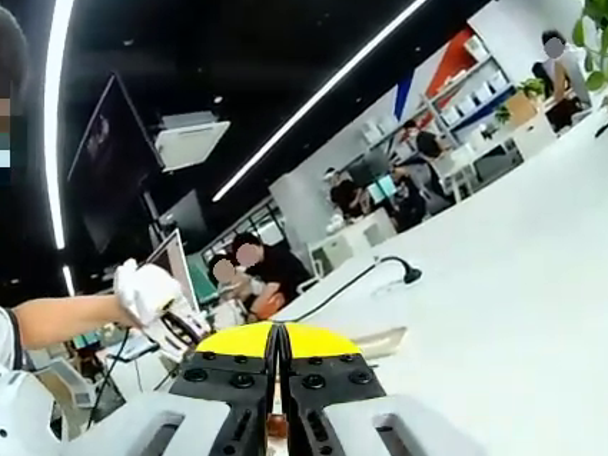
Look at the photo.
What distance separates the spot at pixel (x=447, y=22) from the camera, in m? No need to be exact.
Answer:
~3.90 m
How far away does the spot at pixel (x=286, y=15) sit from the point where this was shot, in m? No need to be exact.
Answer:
~2.64 m
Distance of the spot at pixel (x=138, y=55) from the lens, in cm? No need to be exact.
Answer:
~218 cm
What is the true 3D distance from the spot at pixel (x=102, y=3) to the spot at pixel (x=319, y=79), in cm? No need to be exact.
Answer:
~317 cm
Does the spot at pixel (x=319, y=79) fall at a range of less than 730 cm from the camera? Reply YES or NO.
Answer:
YES
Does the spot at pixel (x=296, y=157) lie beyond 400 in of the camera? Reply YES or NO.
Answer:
NO
